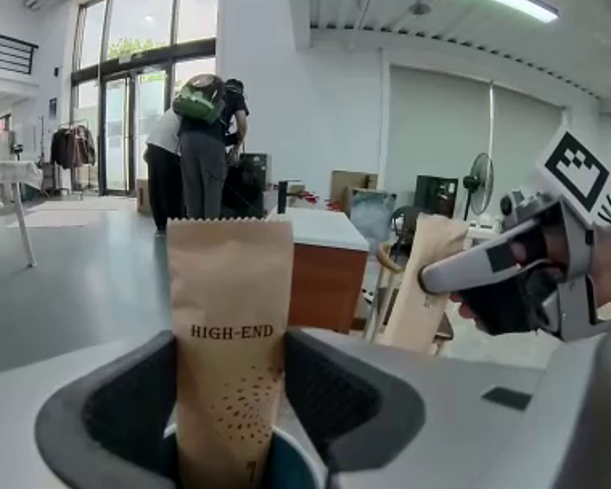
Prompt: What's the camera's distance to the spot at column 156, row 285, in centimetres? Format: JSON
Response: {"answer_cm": 124.4}

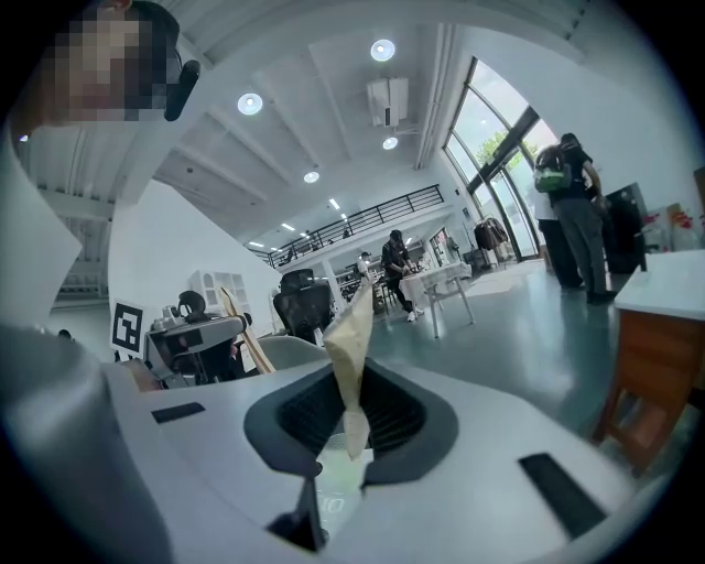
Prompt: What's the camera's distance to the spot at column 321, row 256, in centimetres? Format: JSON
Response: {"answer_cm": 644.6}

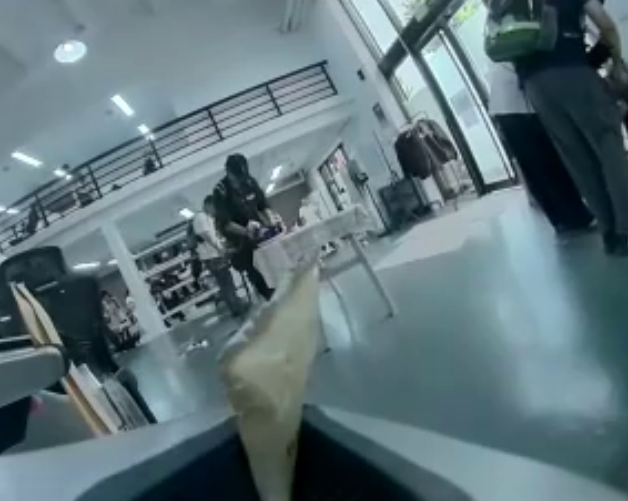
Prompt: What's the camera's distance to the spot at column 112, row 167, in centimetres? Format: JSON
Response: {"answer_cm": 578.5}

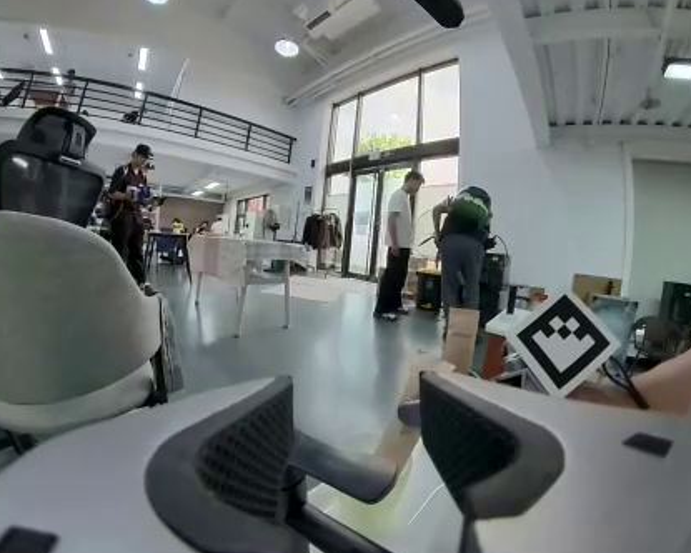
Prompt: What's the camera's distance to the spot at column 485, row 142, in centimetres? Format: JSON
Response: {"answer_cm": 306.5}

